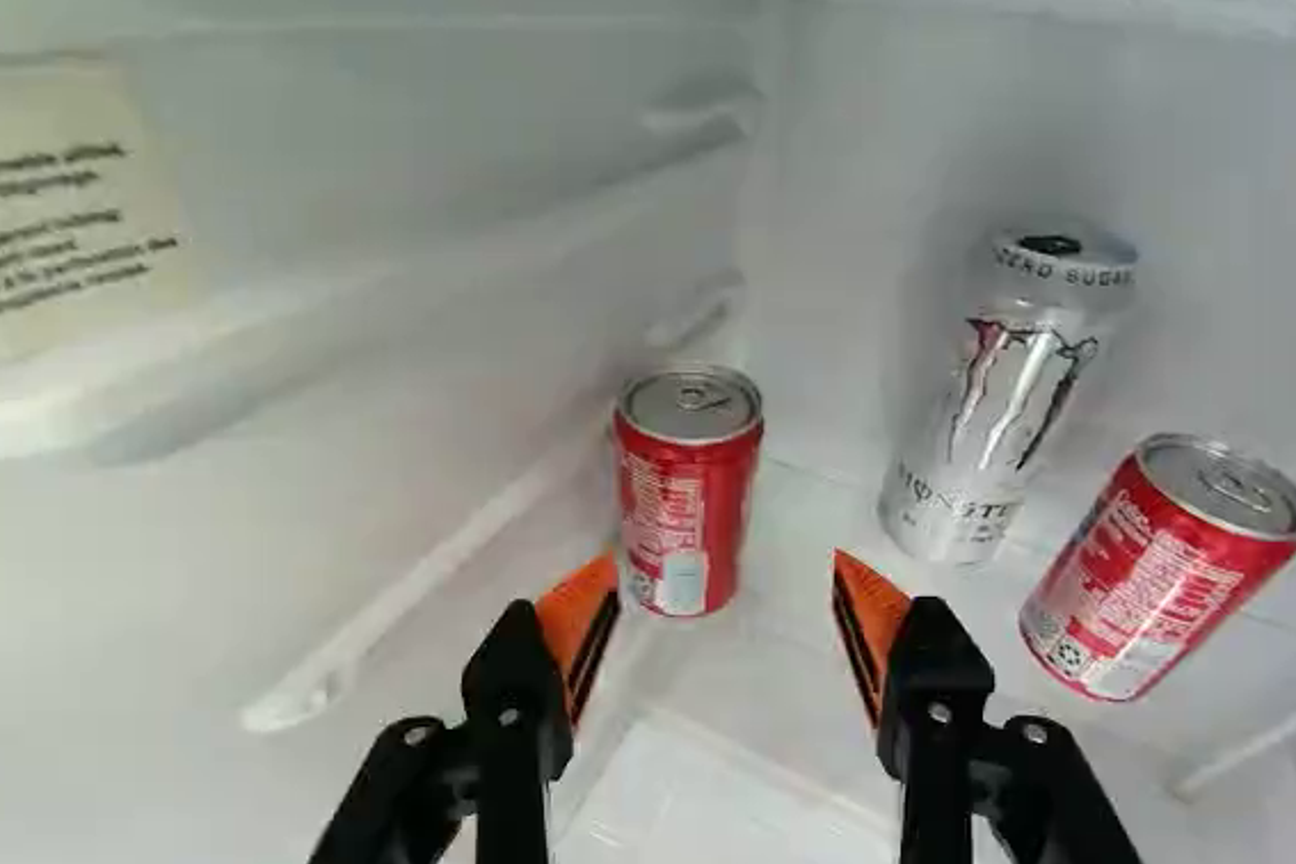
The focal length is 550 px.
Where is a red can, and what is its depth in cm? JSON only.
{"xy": [1194, 522], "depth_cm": 17.6}
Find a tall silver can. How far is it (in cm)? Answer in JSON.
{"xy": [1048, 284], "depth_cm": 19.2}
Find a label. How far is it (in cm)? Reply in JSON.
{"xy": [97, 254], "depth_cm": 7.9}
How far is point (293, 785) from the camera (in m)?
0.14
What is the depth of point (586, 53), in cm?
15.4
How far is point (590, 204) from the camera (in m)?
0.18
